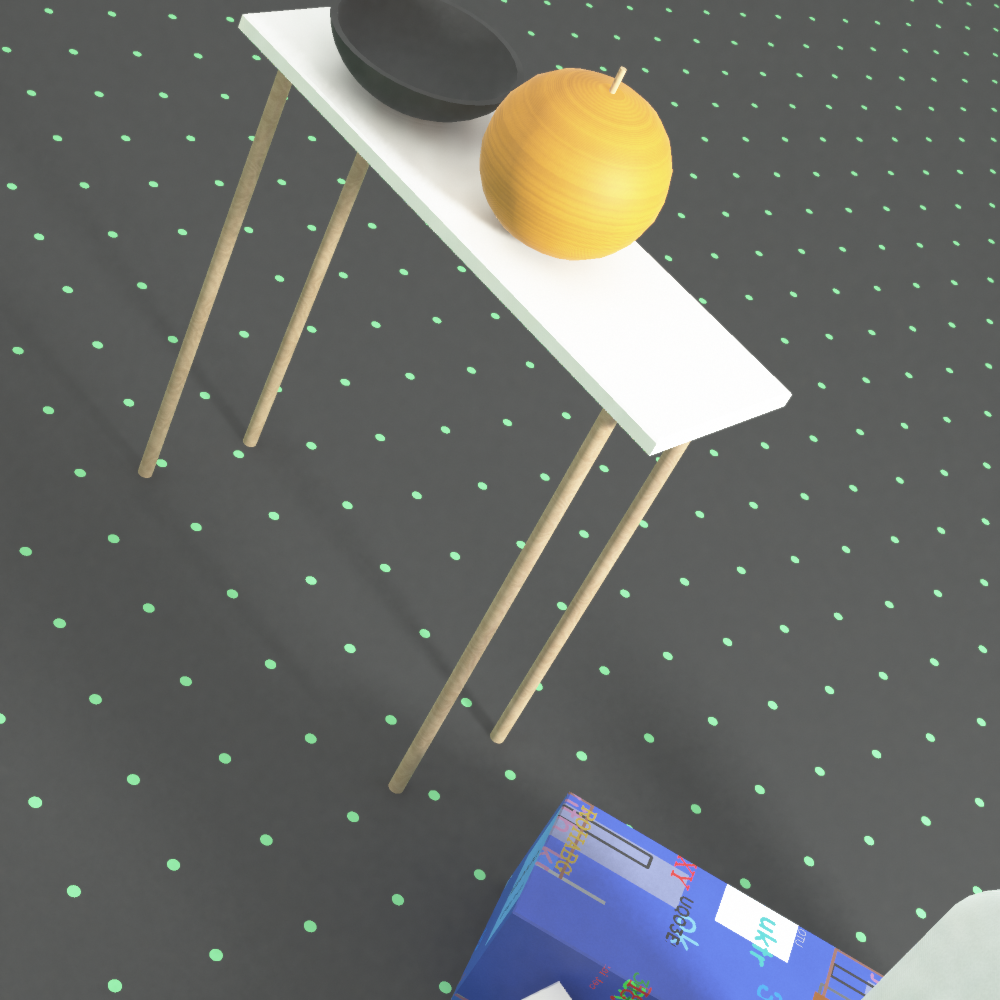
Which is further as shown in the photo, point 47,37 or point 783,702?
point 47,37

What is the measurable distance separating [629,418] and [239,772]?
0.843 feet

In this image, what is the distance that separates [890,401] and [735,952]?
22.06 inches

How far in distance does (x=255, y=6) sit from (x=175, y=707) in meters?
0.63

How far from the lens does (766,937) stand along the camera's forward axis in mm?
725

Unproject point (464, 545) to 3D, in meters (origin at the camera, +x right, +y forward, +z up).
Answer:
(-0.019, 0.929, -0.024)

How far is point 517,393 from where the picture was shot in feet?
3.40

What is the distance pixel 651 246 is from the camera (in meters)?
1.21

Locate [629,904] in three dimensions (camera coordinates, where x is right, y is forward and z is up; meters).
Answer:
(0.052, 0.710, -0.161)

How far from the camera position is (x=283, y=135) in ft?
3.72

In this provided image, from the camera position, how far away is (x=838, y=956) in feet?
2.40

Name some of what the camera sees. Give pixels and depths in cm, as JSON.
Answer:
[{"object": "bowl", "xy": [425, 57], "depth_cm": 74.6}]

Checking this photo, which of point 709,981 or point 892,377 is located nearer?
point 709,981

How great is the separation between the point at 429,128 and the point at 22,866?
0.33m

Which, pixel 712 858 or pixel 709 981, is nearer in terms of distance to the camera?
pixel 709 981

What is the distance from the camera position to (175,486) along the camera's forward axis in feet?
2.88

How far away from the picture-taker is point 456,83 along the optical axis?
2.433 ft

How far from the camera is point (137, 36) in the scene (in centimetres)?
115.0
